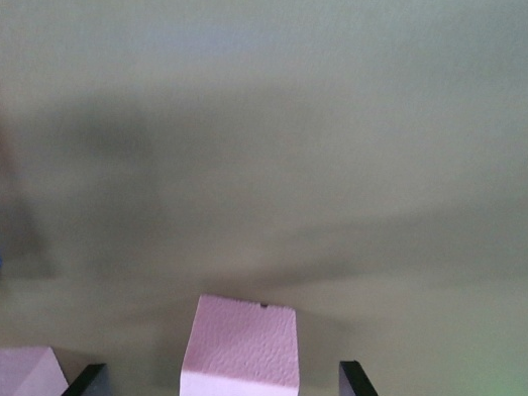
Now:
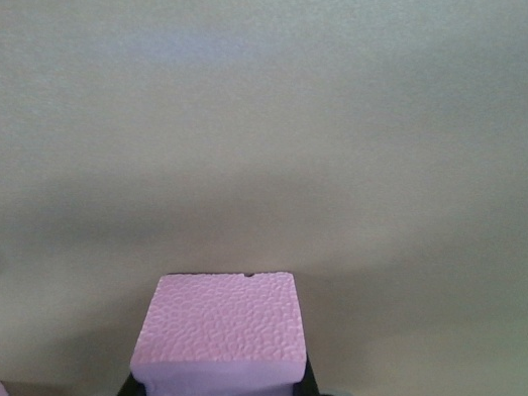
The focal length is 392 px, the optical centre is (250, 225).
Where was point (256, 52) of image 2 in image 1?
[279, 156]
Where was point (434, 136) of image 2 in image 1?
[402, 232]
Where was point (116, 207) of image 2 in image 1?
[156, 245]
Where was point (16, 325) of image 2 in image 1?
[68, 312]
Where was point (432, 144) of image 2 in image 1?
[400, 237]
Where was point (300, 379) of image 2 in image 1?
on the gripper
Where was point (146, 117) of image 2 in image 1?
[188, 188]
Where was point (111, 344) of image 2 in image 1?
[138, 334]
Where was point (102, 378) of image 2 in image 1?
[128, 355]
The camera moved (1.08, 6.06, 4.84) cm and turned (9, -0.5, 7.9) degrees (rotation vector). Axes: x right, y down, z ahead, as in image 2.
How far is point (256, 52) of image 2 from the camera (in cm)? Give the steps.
Match in image 1: (279, 156)
Lens distortion: small
Without the rotation = (279, 156) rotated by (-9, 0.5, -7.9) degrees = (277, 215)
Parallax in y = 215 - 52 = 163 px
Pixels from centre = 215 - 225 = -10 px
Depth = (focal length * move down - pixels from centre * move ahead) / parallax = (392 * 6.06 - (-10) * 4.84) / 163 = (2375.52 - (-48.4)) / 163 = 2423.92 / 163 = 14.9 cm
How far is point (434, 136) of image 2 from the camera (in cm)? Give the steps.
Match in image 1: (402, 232)
Lens distortion: small
Without the rotation = (402, 232) rotated by (-9, 0.5, -7.9) degrees = (411, 273)
Parallax in y = 273 - 136 = 137 px
Pixels from centre = 273 - 225 = 48 px
Depth = (focal length * move down - pixels from centre * move ahead) / parallax = (392 * 6.06 - 48 * 4.84) / 137 = (2375.52 - 232.32) / 137 = 2143.2 / 137 = 15.6 cm
